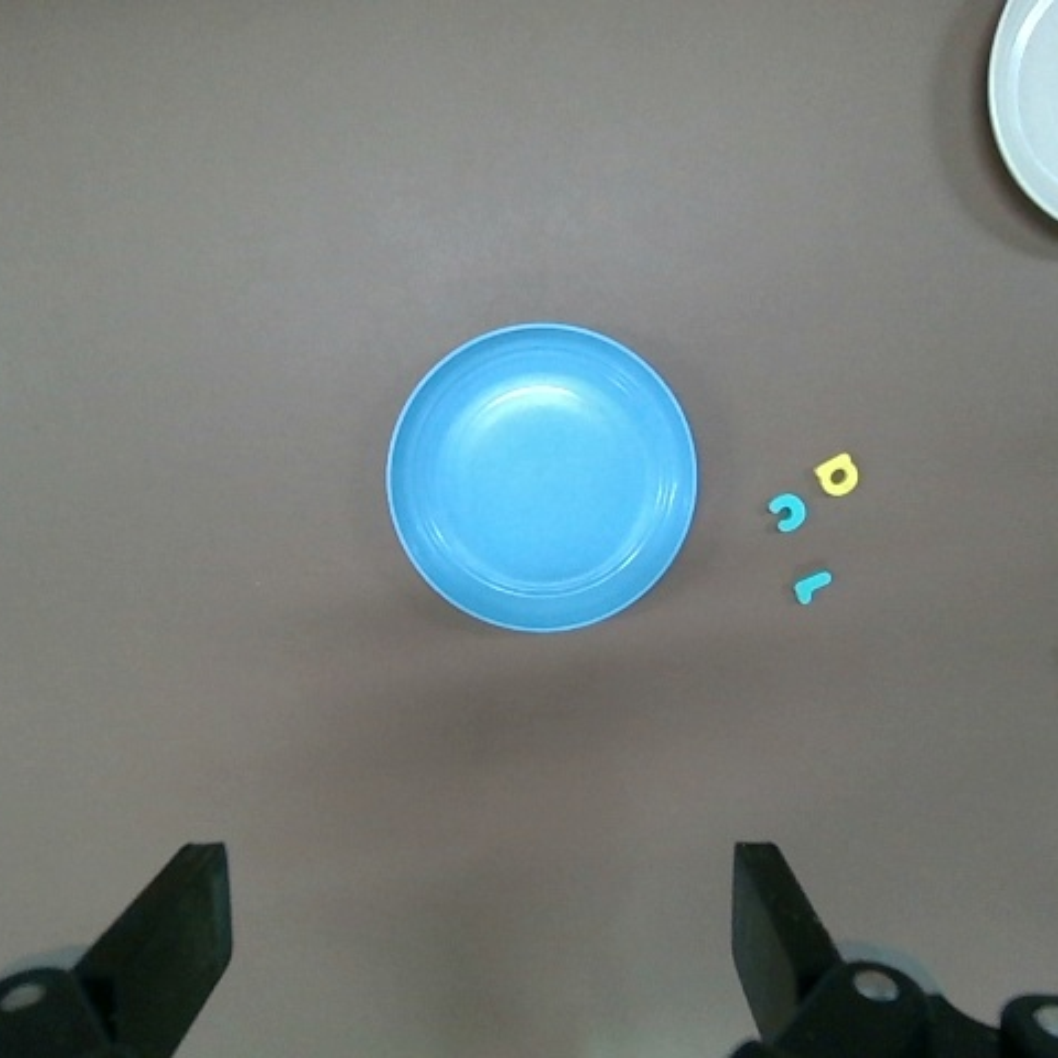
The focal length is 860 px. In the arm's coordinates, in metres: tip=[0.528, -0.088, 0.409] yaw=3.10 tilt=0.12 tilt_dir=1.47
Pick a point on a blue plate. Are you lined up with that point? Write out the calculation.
Blue plate: pixel (543, 463)
Going straight down, the gripper lands at: (526, 504)
Gap right in the image ≈ 0.011 m
Gap up in the image ≈ 0.026 m
Image right, in the arm's axes = (cos(yaw), sin(yaw)) = (cos(3.10), sin(3.10)) = (-0.999, 0.042)
Image up, in the arm's axes = (-sin(yaw), cos(yaw)) = (-0.042, -0.999)
Move = gap right × image right + gap up × image up = 0.011 × (-0.999, 0.042) + 0.026 × (-0.042, -0.999) = (-0.012, -0.026) m
New position = tip + move = (0.528, -0.088) + (-0.012, -0.026) = (0.516, -0.114) m
Distance to move = √((-0.012)² + (-0.026)²) = 0.029 m
Lined up (within 0.02 m)? 0.029 ≥ 0.02, so no
